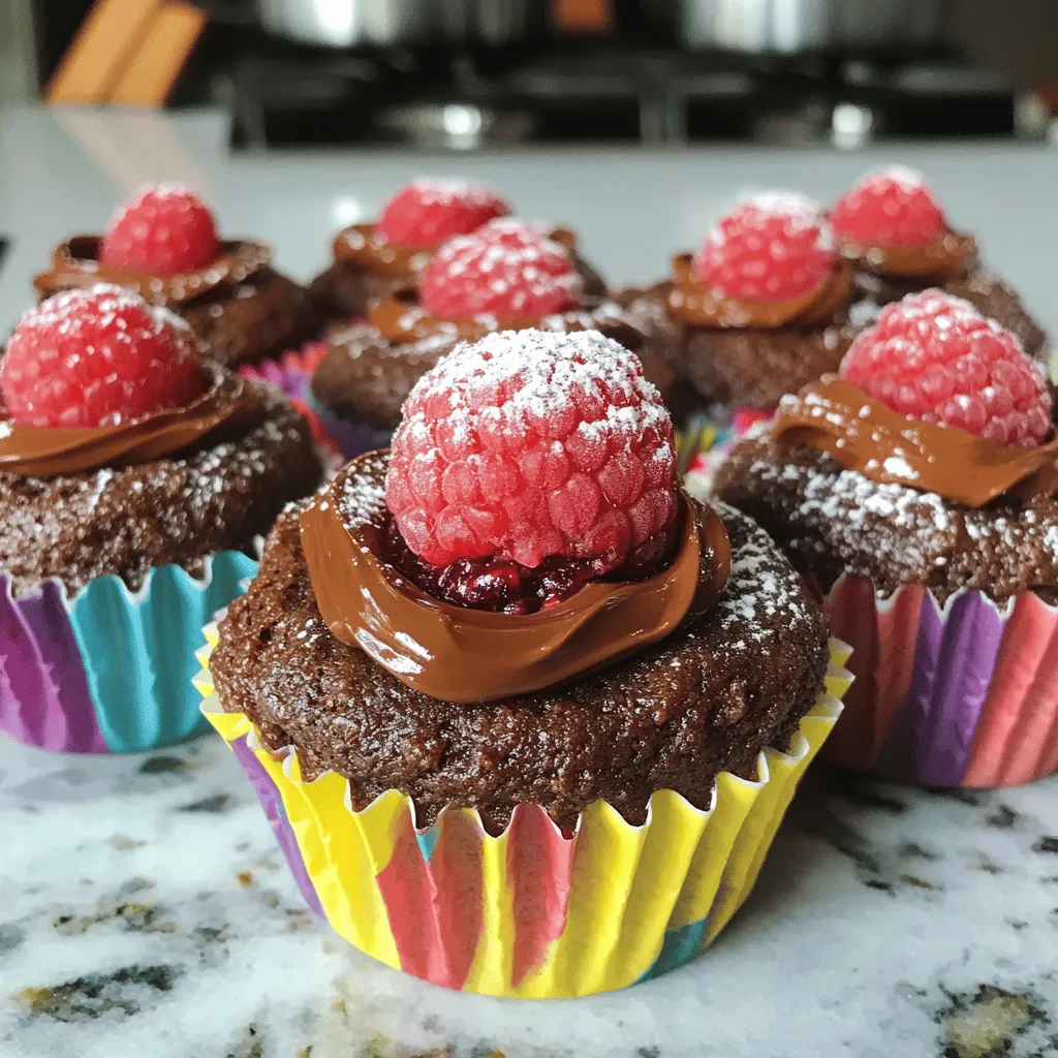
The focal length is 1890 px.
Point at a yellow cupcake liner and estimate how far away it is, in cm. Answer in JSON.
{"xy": [529, 869], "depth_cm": 19.2}
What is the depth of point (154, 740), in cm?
23.9
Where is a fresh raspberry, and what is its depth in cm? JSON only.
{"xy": [534, 455], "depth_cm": 18.0}
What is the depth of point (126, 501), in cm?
22.1
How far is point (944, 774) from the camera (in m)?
0.232
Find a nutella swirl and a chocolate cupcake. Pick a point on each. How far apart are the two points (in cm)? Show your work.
Nutella swirl: pixel (488, 635), depth ≈ 18.2 cm
Chocolate cupcake: pixel (524, 685), depth ≈ 18.3 cm
Offset in the image plane ≈ 0.6 cm
Depth offset = 18.3 - 18.2 = 0.1 cm
Distance = √(offset in the image plane² + depth offset²) = √(0.6² + 0.1²) = 0.6 cm
